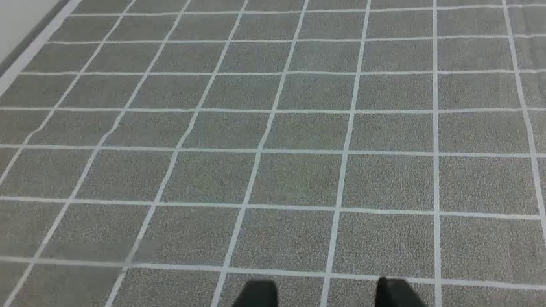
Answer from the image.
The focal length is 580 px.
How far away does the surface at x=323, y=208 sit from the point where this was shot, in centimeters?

about 29.7 cm

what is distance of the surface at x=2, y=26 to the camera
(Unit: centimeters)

about 44.9 cm

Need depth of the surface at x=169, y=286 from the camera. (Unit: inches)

about 10.8 in

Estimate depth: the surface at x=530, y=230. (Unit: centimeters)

about 26.7 cm

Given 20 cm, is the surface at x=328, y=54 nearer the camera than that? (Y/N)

N

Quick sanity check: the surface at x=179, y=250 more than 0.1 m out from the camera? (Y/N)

Y

